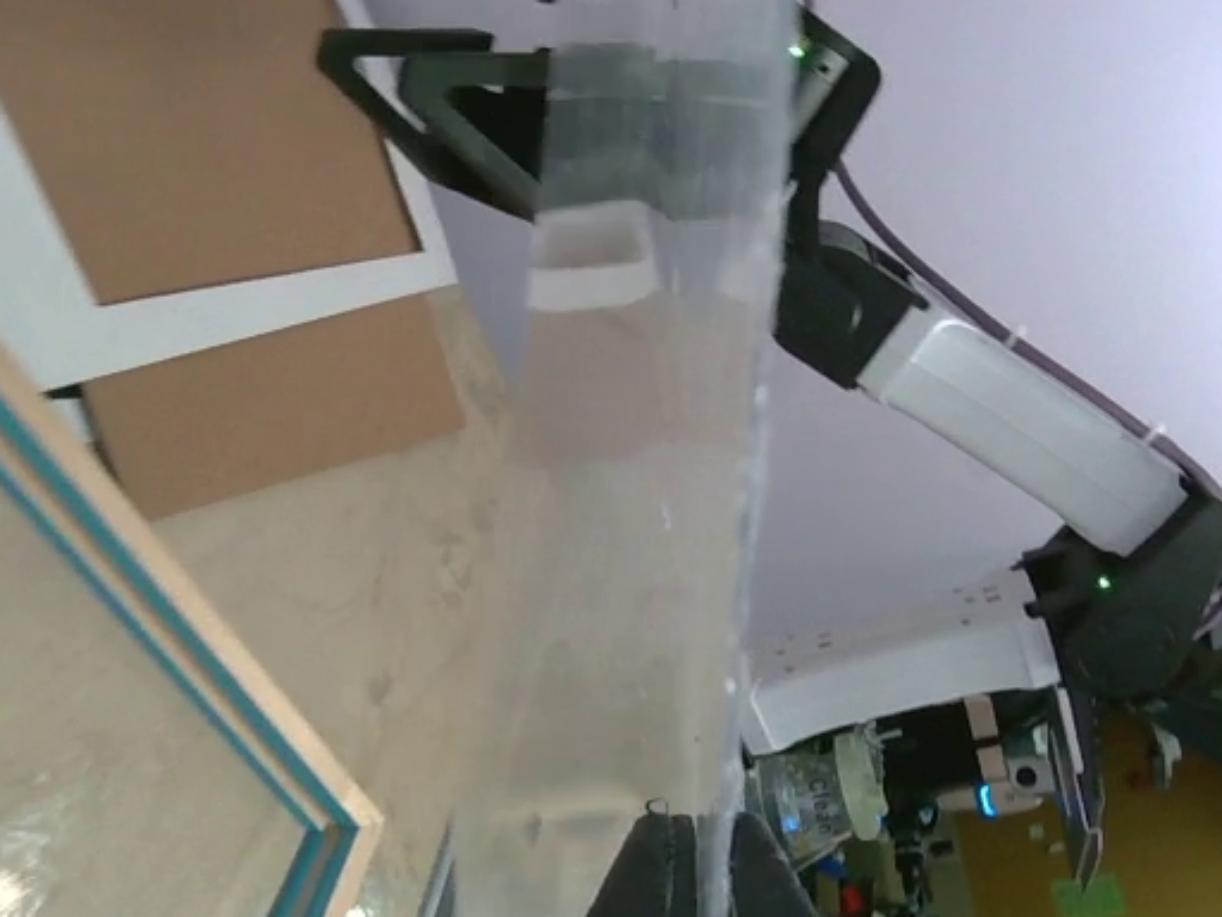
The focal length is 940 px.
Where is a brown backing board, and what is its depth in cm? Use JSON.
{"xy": [242, 416], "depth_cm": 42.3}
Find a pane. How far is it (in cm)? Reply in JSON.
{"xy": [103, 851], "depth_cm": 31.1}
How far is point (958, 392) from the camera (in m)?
0.464
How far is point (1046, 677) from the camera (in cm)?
53.8
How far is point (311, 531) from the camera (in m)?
0.459
